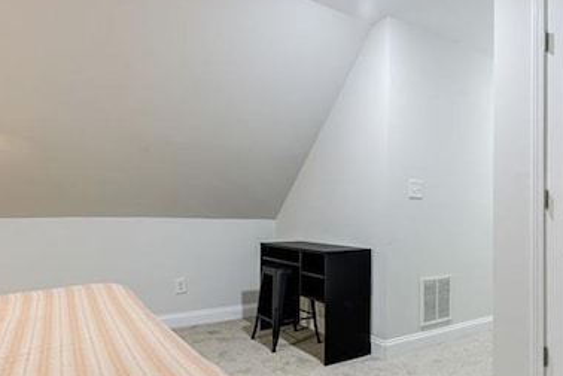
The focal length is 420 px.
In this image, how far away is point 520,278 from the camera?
1858mm

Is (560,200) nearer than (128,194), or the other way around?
(560,200)

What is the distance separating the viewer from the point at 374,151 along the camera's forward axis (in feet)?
9.53

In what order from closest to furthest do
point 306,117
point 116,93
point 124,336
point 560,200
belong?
point 124,336, point 560,200, point 116,93, point 306,117

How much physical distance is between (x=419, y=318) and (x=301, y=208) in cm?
145

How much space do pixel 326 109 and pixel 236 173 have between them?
948 millimetres

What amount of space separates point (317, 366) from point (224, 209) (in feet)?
5.97

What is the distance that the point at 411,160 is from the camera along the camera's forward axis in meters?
2.90

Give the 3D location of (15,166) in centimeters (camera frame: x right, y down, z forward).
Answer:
(-175, -12, 314)

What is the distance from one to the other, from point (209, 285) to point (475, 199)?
8.17 feet

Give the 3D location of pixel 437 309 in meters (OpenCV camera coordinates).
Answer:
(1.19, 0.92, 2.95)

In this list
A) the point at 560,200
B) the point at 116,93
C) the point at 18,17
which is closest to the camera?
the point at 560,200

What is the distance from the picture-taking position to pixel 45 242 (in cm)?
348

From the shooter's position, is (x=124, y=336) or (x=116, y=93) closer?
(x=124, y=336)

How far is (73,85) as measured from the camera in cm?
282

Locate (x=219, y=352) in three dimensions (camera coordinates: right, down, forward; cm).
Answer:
(-43, 118, 296)

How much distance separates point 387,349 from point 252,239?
6.24 ft

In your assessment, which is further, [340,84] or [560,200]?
[340,84]

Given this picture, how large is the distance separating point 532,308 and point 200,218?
290 cm

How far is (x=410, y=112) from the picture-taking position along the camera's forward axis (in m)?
2.92

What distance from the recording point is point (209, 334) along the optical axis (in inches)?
135

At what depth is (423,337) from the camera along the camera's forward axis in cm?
284

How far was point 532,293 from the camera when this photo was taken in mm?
1787
